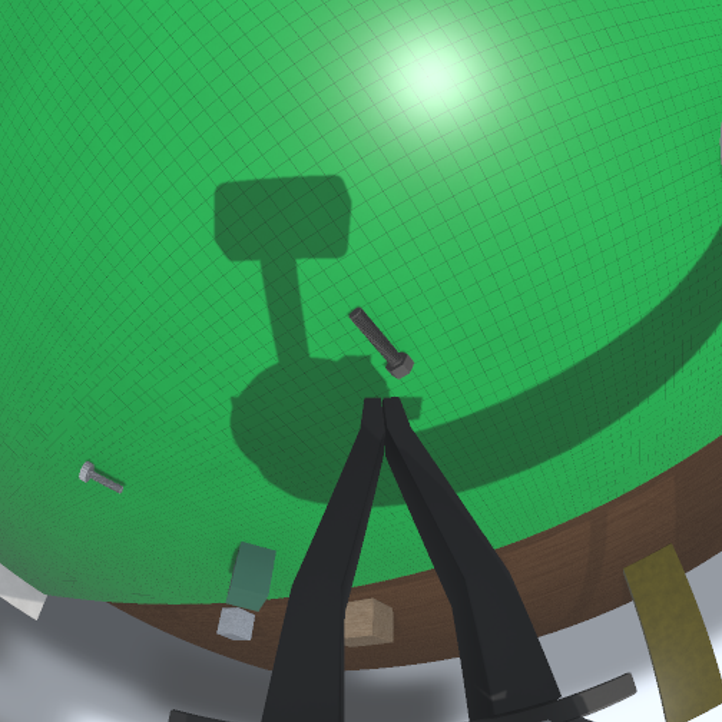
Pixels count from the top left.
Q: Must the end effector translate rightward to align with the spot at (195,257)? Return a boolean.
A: false
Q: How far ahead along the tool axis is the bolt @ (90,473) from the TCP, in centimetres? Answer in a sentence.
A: Looking down the gripper's axis, the fingertips are behind the bolt @ (90,473) by 7 cm.
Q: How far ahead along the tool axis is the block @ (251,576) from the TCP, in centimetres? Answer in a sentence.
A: The forward offset of the block @ (251,576) from the gripper's fingertips along the tool axis is 5 cm.
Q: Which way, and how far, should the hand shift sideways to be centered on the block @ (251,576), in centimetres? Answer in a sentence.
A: Taken left-right from the claw, the block @ (251,576) is located 11 cm to the left.
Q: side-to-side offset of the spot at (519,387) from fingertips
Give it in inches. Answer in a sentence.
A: The off-center distance of the spot at (519,387) from the gripper centerline is 4 in to the right.
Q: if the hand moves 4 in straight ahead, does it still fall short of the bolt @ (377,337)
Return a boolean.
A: false
